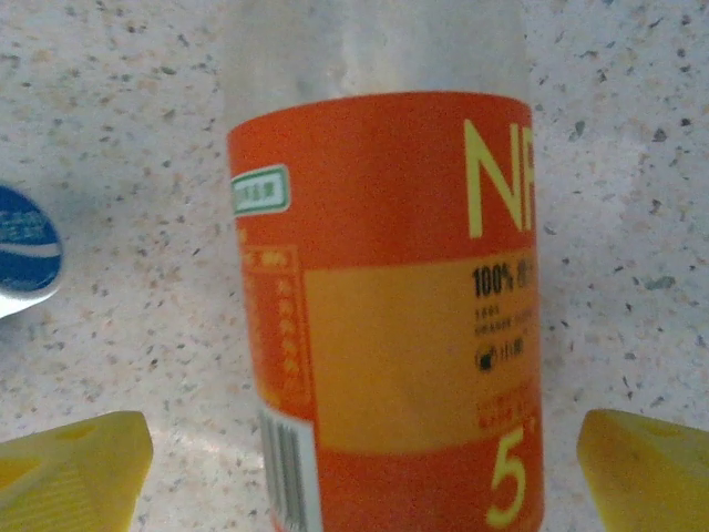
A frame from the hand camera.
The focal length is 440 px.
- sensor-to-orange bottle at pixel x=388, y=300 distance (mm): 62
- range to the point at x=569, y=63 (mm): 108
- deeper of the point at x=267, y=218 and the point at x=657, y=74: point at x=657, y=74
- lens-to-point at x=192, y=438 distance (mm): 136
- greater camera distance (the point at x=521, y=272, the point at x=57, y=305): point at x=57, y=305
